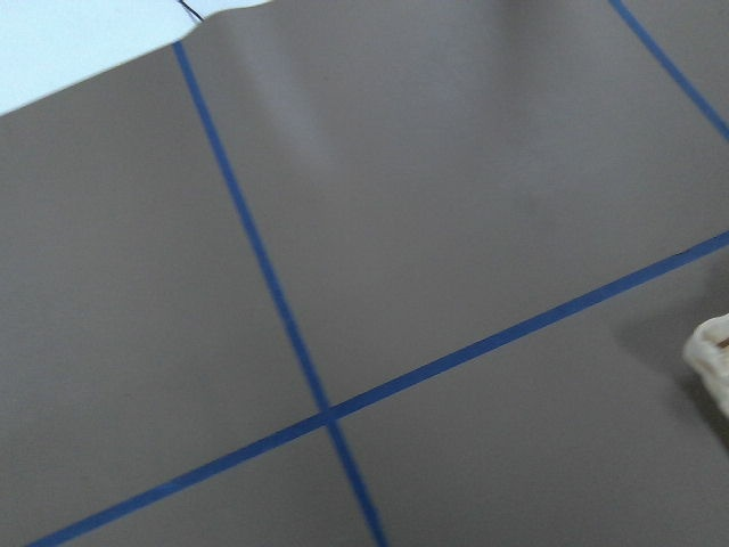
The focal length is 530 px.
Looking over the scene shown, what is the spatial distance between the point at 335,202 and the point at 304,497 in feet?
0.740

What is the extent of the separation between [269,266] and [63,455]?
0.659 feet

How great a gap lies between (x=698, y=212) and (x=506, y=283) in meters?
0.165

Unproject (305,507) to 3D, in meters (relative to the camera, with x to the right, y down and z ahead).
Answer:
(-0.040, 0.156, 0.357)

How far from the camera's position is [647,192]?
424 mm

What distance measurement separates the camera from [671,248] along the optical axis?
406 mm

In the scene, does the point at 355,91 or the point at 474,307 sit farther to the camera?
the point at 355,91

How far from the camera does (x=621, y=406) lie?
367mm

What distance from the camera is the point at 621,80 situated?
46.3cm

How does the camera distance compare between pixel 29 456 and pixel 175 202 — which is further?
pixel 175 202

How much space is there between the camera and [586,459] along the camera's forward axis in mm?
356

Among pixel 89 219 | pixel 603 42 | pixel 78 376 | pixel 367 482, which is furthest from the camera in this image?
pixel 603 42

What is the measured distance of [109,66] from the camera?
50.3 centimetres

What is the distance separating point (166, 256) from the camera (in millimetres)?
429

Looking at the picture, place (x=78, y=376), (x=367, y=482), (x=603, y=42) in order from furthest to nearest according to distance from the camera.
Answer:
(x=603, y=42) > (x=78, y=376) > (x=367, y=482)

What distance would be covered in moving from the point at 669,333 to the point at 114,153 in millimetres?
472

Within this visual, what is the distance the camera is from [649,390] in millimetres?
369

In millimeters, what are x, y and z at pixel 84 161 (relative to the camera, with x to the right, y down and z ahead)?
(-246, -101, 465)

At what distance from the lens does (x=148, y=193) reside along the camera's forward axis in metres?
0.450

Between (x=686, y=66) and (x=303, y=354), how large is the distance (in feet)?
1.361

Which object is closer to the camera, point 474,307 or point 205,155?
point 474,307

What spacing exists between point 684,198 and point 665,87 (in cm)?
11.0

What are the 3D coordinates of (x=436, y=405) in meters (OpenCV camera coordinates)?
(0.051, 0.091, 0.375)
